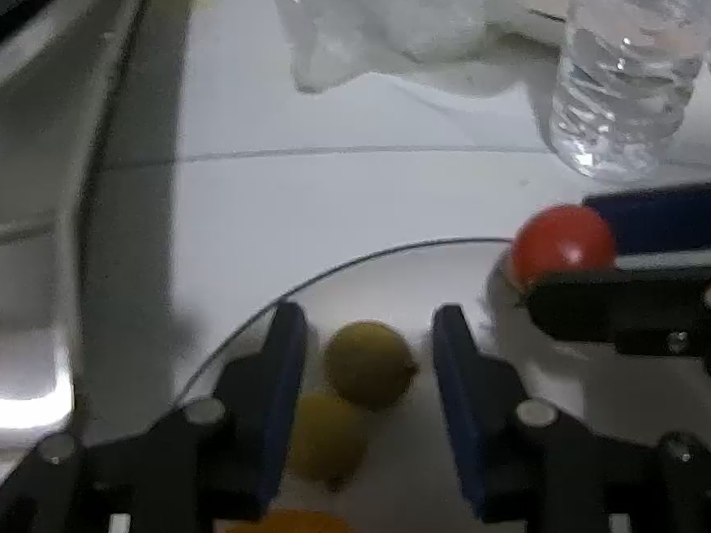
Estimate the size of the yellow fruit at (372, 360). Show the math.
Physical size ~ 2.3 cm
Edges: (340, 393), (399, 334)
Apparent size = sqrt((399 - 340)**2 + (393 - 334)**2) = 83 px
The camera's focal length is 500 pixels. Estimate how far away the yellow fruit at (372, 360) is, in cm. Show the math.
Depth = focal length * physical size / apparent size = 500 * 2.3 / 83 = 13.9 cm
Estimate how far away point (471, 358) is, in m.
0.096
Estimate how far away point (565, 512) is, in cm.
5.4
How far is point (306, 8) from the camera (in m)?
0.231
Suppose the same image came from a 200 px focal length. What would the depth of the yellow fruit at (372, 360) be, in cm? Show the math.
Depth = focal length * physical size / apparent size = 200 * 2.3 / 83 = 5.5 cm
